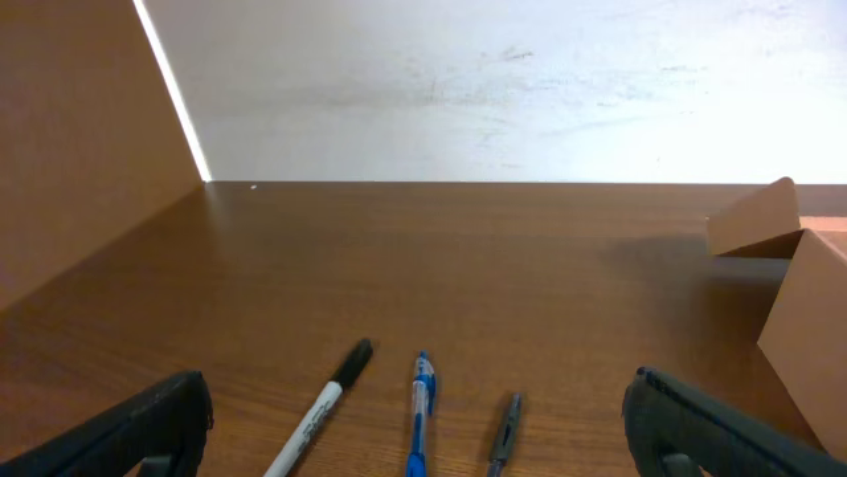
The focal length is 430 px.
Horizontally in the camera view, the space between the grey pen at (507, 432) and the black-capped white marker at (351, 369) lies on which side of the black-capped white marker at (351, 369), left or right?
Right
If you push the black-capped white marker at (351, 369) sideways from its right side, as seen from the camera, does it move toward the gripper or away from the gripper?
Away from the gripper
